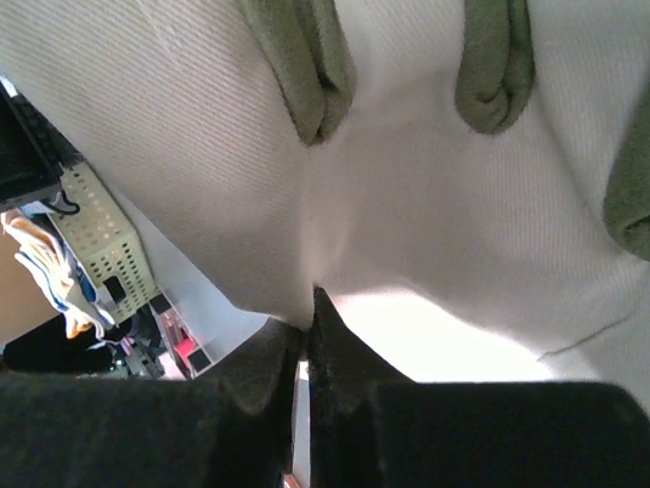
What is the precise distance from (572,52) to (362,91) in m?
0.04

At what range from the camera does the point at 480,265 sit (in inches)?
4.50

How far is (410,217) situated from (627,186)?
5.1 centimetres

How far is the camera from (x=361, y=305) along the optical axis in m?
0.16

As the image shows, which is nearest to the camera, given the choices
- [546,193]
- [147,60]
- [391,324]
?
[147,60]

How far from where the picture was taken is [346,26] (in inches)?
2.95

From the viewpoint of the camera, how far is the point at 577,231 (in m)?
0.09

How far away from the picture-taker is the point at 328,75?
80 millimetres

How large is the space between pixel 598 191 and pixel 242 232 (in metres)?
0.06

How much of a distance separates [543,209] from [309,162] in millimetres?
48

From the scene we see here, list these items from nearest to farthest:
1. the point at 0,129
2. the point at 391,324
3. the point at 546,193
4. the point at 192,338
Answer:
the point at 546,193 → the point at 391,324 → the point at 0,129 → the point at 192,338

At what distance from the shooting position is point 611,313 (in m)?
0.10

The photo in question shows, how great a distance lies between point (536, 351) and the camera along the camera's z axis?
0.12 meters

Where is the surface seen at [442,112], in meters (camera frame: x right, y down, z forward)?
(0.023, -0.026, 0.094)

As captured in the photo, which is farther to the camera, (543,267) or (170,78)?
(543,267)

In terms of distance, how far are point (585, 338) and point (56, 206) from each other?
61.4cm

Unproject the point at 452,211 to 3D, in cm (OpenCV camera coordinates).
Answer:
(2.9, -0.7, 11.0)

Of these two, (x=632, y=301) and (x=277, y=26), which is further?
(x=632, y=301)

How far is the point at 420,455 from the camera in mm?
30

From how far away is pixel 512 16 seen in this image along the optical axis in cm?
7.5

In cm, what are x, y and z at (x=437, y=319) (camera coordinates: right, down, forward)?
(3.3, 2.2, 13.9)

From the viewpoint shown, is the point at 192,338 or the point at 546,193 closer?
the point at 546,193
